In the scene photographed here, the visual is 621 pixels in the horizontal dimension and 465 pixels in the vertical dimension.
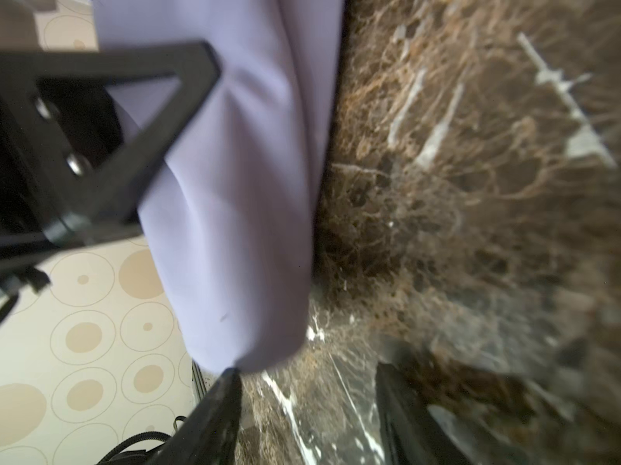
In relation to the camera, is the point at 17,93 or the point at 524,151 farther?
the point at 17,93

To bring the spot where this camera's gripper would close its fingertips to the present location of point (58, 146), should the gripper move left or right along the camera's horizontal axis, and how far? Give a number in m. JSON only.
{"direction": "left", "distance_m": 0.094}

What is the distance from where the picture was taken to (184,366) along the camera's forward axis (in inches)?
24.95

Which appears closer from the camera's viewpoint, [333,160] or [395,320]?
[395,320]

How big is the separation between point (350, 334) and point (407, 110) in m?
0.09

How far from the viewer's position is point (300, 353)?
0.514 feet

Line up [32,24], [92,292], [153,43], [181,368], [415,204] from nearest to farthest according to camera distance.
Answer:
[415,204] → [153,43] → [32,24] → [92,292] → [181,368]

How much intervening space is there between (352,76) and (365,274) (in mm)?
80

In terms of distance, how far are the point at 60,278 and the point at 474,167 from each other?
0.71m

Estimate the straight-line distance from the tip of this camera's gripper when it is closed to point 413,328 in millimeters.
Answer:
41

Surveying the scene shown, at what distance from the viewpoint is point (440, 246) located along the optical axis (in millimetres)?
79

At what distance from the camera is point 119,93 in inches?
4.20

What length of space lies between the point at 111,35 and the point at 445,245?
148mm

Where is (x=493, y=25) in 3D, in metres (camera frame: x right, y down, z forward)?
(0.046, -0.049, 0.066)

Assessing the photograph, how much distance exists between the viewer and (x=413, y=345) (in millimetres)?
88

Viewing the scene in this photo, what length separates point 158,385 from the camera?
605mm

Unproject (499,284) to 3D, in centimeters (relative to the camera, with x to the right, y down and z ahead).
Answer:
(4.7, 1.2, 6.6)

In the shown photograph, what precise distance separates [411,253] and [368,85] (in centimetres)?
6.4

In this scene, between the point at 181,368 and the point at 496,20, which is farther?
the point at 181,368

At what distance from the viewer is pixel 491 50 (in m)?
0.07

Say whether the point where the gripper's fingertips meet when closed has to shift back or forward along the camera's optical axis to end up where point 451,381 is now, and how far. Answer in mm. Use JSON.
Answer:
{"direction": "back", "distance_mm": 19}

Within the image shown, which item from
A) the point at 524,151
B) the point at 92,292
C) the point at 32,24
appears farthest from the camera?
the point at 92,292

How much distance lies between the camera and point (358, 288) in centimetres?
11.2

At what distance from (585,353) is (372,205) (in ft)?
0.22

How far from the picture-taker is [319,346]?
13.8 cm

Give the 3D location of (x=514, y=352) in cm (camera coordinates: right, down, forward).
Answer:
(4.9, 2.7, 6.3)

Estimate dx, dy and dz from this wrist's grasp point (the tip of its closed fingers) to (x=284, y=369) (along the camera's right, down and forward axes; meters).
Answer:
(-0.018, 0.037, 0.082)
